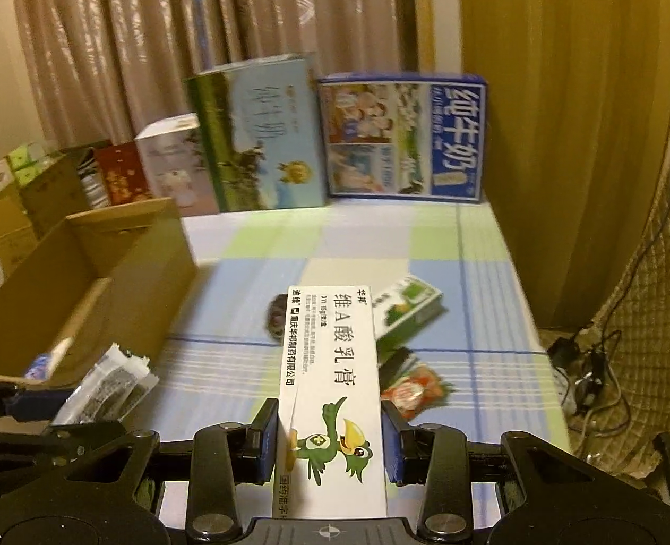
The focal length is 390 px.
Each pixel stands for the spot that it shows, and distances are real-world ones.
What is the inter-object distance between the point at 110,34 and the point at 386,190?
1512 millimetres

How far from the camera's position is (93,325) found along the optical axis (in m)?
0.323

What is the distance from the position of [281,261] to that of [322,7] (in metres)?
1.173

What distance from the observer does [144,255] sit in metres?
0.429

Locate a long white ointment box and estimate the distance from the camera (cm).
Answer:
(333, 388), 13.1 cm

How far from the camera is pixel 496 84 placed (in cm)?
64.3

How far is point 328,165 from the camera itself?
70.7 centimetres

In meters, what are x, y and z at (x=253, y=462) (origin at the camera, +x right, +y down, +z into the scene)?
(-0.020, 0.047, 0.089)

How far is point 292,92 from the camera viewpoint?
0.591 metres

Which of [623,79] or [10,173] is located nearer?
[623,79]

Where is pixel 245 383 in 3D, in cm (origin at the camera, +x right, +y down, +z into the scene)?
(-9.7, 11.8, 40.9)

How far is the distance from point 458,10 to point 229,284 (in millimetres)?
617

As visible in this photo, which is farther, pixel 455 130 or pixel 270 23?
pixel 270 23

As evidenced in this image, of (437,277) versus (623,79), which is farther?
(623,79)

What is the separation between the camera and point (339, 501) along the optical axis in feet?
0.337

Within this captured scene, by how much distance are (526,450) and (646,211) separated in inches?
38.57

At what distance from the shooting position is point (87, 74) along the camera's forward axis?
1419 millimetres

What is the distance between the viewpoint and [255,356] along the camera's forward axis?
0.440m
